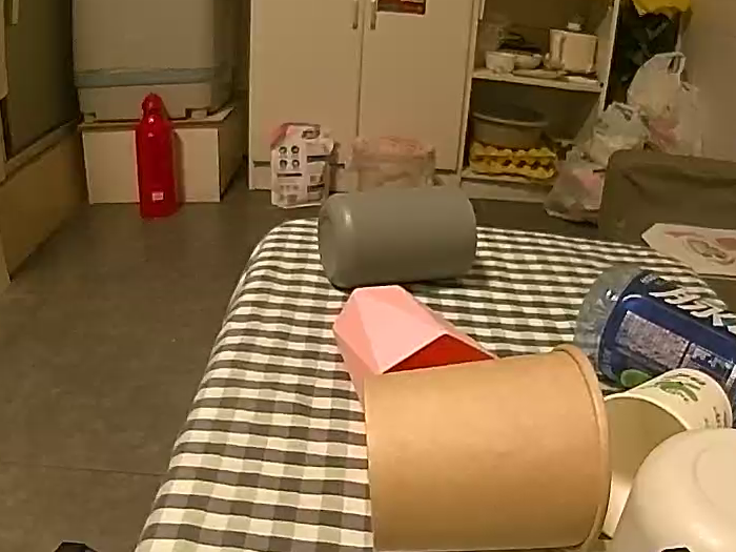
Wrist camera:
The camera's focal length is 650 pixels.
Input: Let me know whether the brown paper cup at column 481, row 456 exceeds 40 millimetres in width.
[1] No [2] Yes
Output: [2]
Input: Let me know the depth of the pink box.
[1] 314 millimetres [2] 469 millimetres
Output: [1]
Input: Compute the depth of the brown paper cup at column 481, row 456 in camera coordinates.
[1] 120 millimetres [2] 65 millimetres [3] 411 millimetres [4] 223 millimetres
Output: [4]
